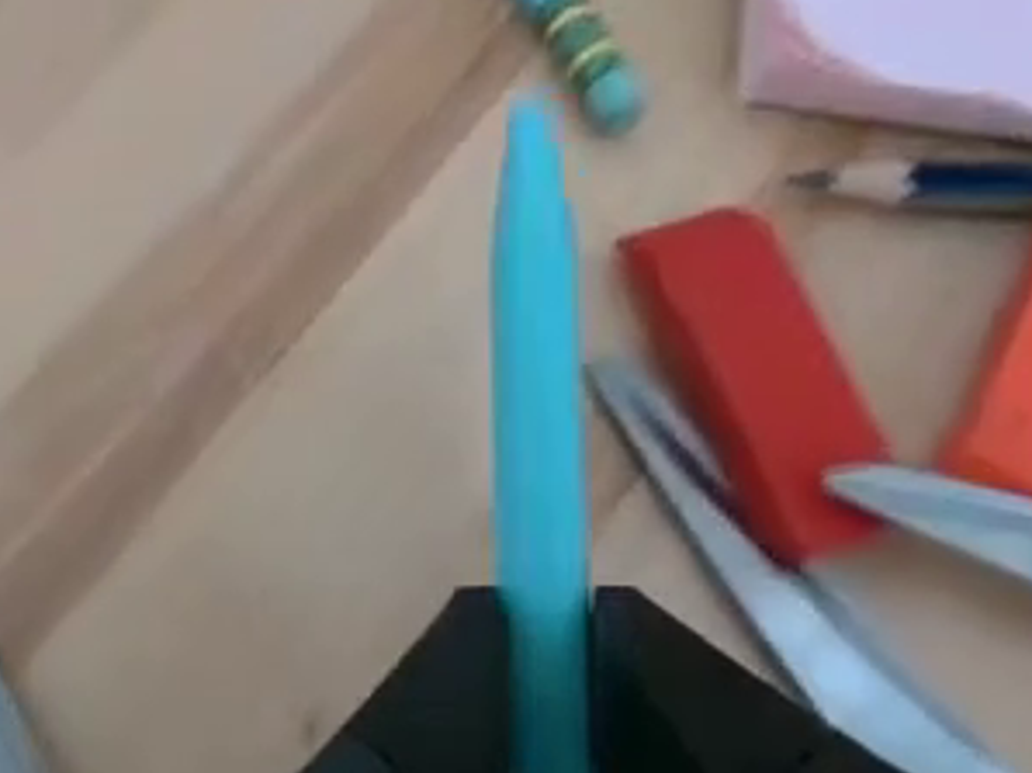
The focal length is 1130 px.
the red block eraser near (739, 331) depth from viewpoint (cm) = 15
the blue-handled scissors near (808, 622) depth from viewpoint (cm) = 14
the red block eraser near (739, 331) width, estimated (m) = 0.02
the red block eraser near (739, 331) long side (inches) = 2
